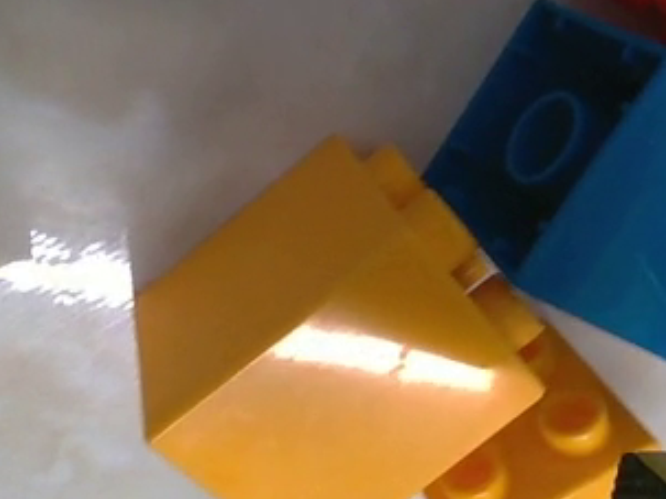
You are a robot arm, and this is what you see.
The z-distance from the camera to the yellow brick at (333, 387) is 102 millimeters.
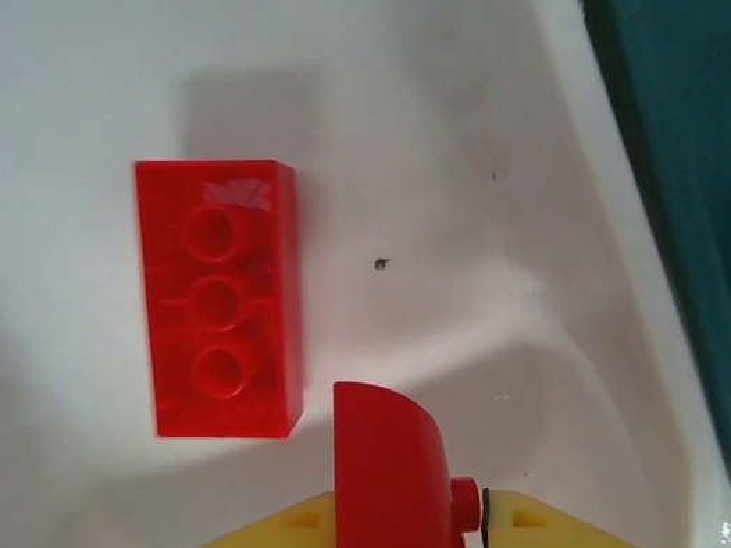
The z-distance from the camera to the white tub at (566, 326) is 142 millimeters.
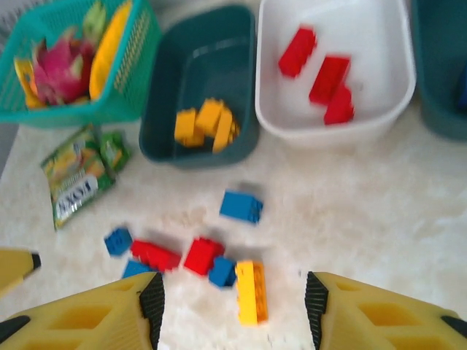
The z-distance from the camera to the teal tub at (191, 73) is 487 millimeters.
